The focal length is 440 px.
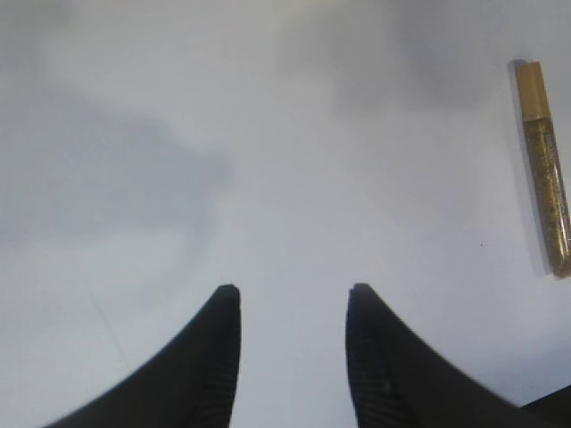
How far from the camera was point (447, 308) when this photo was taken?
0.876 feet

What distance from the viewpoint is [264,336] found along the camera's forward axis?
25.6 cm

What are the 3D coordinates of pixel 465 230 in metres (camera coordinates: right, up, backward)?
(0.107, -0.018, -0.264)

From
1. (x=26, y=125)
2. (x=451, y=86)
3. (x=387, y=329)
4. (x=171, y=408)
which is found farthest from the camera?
(x=451, y=86)

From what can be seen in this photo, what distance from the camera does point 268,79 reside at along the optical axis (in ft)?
0.800

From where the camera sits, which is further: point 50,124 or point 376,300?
point 50,124

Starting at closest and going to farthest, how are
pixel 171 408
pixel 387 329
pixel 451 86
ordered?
pixel 171 408
pixel 387 329
pixel 451 86

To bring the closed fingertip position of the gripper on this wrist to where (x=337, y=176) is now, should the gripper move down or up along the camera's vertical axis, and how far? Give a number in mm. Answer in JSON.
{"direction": "up", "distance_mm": 45}

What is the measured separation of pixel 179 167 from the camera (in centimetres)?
24.2

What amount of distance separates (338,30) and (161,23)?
0.096 meters

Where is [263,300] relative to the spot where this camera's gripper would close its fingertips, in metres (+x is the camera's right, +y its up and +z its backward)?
(-0.015, -0.027, -0.134)

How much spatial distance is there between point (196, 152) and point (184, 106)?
25 millimetres

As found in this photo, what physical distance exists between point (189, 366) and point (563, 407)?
0.302m

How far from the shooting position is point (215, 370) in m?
0.087

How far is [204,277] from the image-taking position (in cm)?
24.9

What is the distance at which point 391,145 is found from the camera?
0.254 m

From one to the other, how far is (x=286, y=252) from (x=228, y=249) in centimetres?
3.3

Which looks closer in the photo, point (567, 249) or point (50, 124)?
point (50, 124)

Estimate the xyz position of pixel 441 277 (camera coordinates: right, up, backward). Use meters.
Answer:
(0.093, -0.047, -0.265)

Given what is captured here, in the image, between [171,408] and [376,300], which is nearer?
[171,408]

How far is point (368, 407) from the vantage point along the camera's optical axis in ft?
0.315

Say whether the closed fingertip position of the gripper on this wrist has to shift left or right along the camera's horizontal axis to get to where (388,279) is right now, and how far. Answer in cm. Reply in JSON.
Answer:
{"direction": "right", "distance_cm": 5.9}

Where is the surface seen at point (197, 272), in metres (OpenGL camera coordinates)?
(-0.050, -0.041, -0.249)

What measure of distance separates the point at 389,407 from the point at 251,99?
0.633ft

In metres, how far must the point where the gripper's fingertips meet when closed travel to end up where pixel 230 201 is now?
0.134

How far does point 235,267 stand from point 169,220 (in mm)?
46

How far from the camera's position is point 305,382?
0.262 meters
